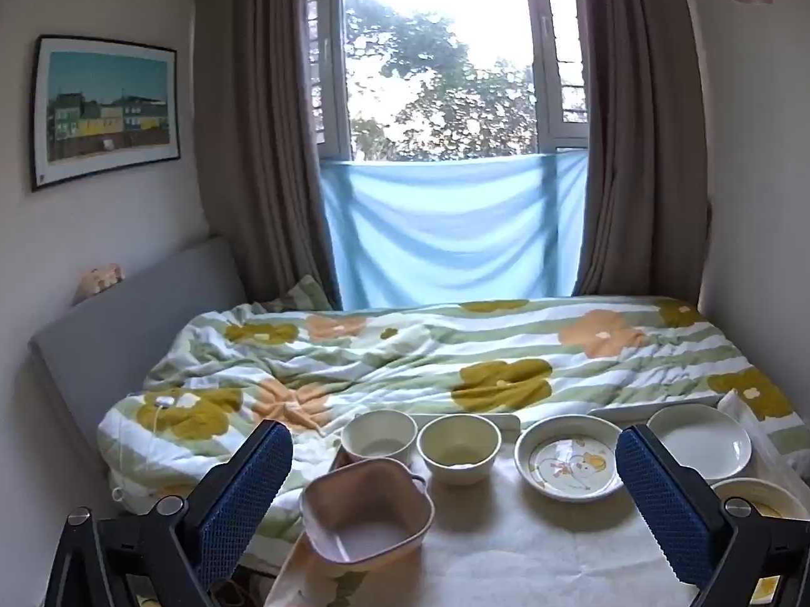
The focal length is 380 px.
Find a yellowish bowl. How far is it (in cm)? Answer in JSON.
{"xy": [459, 446], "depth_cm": 56.5}
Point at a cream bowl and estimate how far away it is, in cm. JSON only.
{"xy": [379, 434], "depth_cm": 61.1}
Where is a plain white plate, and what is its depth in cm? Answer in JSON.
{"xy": [701, 439], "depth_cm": 54.0}
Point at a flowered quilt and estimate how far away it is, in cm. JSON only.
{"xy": [431, 358], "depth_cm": 123.5}
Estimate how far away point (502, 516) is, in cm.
46.8
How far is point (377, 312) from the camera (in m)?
1.576
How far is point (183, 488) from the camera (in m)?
0.626
